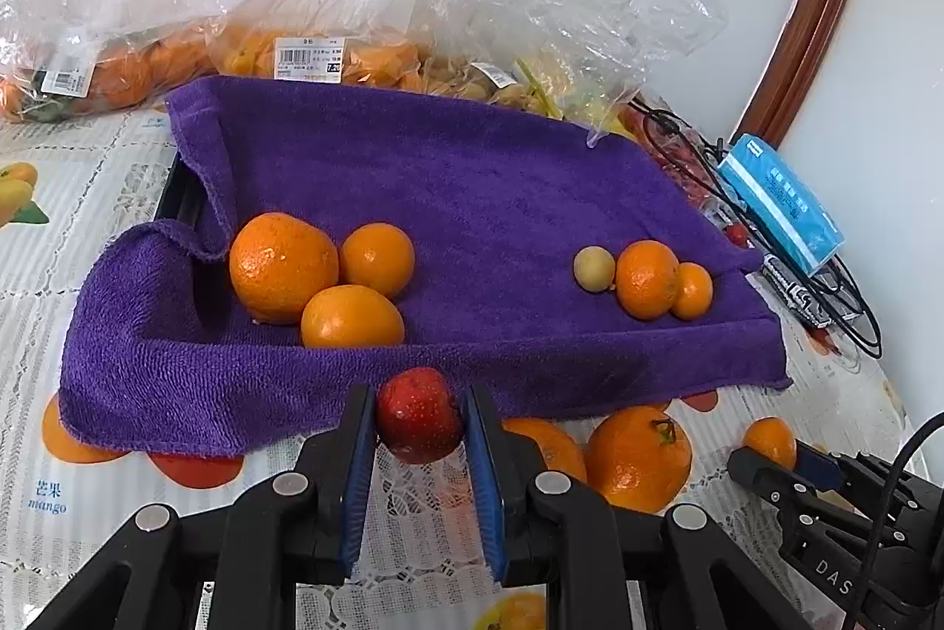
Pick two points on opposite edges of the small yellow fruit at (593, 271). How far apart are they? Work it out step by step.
True span ≈ 2.6 cm
Endpoints: (593, 245), (593, 293)
Span in pixels = 293 − 245 = 48 px
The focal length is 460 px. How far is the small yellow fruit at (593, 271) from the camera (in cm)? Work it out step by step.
Distance from the camera = focal length × true span ÷ span in pixels = 460 × 2.6 ÷ 48 = 24.9 cm
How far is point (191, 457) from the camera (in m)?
0.13
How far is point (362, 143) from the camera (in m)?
0.28
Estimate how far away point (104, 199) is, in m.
0.20
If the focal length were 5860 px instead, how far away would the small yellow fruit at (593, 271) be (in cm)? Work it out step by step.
Distance from the camera = focal length × true span ÷ span in pixels = 5860 × 2.6 ÷ 48 = 317.4 cm
